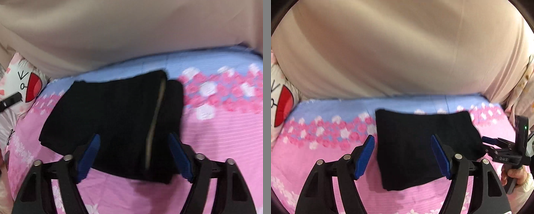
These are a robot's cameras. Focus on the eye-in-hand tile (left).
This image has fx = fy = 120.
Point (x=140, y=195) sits 12.7cm from the camera.
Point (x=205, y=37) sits 19.0cm from the camera.
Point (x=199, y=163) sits 6.4cm from the camera.
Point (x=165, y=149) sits 14.1cm from the camera.
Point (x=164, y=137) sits 15.2cm from the camera.
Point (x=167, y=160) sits 13.1cm from the camera.
